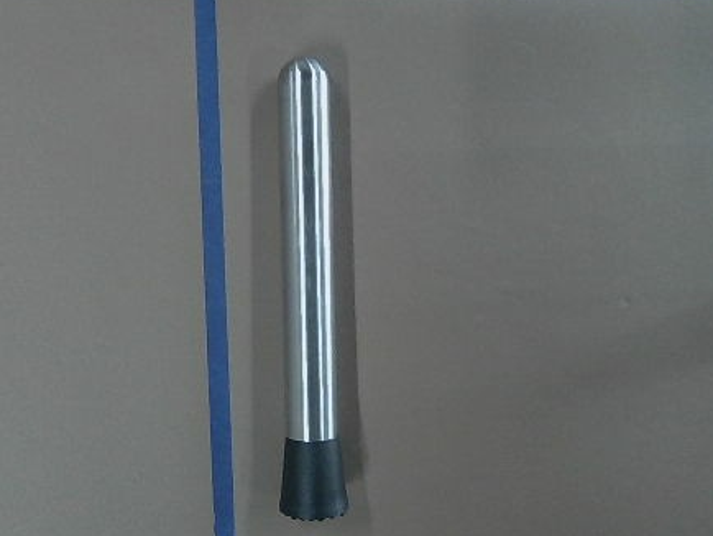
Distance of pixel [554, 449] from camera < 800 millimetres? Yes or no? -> yes
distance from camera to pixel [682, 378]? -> 408 millimetres
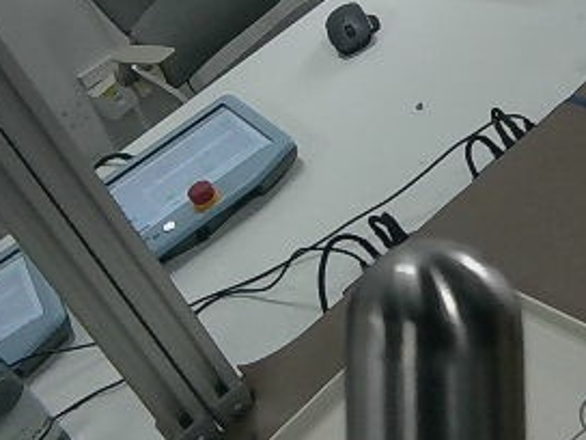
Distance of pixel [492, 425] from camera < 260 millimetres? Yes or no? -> yes
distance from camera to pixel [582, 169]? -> 772 millimetres
